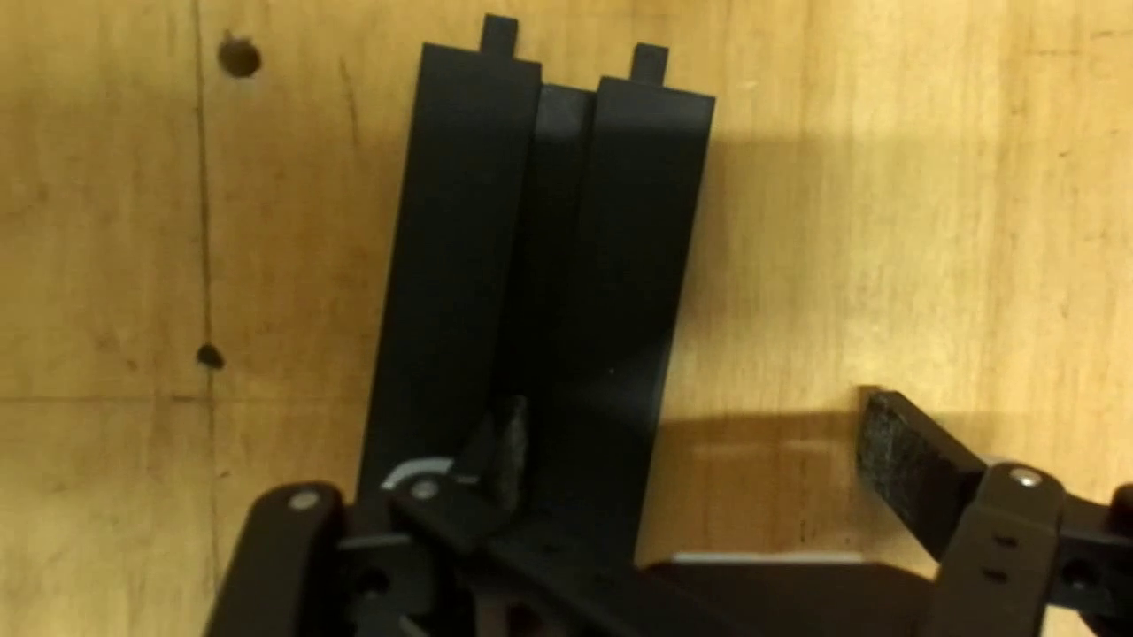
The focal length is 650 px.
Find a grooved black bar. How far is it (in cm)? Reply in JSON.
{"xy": [478, 89], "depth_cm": 14.9}
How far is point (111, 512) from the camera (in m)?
0.155
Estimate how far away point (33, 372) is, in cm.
15.2
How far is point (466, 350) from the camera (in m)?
0.152
